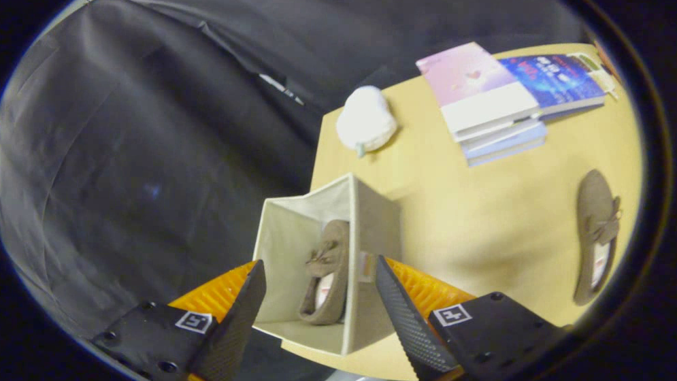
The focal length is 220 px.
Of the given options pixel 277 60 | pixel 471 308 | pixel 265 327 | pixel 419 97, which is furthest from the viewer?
pixel 277 60

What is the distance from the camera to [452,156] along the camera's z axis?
0.39m

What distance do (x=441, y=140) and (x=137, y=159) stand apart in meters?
0.70

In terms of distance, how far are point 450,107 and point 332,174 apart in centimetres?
35.2

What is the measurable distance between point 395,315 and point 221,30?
85.9 centimetres

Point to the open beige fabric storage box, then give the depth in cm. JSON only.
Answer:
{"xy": [374, 226], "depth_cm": 30.2}

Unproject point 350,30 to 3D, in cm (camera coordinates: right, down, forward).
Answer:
(4.7, -54.4, 49.9)

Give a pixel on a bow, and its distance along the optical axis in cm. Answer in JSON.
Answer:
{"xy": [324, 254], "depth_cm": 38.2}

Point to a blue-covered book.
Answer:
[554,83]

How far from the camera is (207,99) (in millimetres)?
521

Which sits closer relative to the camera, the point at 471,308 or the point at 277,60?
the point at 471,308

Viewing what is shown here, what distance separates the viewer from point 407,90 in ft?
1.77

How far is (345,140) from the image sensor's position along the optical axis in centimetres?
49.8

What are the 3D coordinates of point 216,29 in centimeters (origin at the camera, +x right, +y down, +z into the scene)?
(-38.4, -59.8, 45.2)

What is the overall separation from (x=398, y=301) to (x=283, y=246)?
309 millimetres

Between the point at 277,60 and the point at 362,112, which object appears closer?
the point at 362,112

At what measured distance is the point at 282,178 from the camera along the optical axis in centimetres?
72.2

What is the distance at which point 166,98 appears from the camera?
41.3 cm

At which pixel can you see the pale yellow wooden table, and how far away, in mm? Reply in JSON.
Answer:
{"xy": [494, 233], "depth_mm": 290}

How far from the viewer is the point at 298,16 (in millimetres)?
452

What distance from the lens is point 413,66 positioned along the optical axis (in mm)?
603
